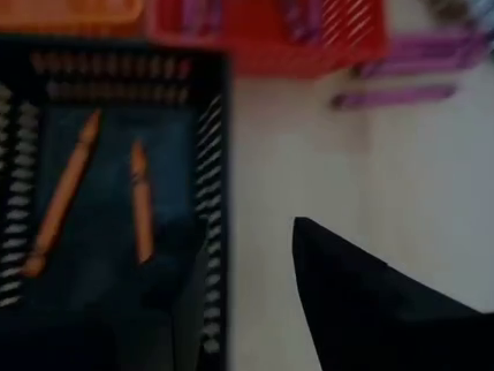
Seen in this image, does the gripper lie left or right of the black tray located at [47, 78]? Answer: right
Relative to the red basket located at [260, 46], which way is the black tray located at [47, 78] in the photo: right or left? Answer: left
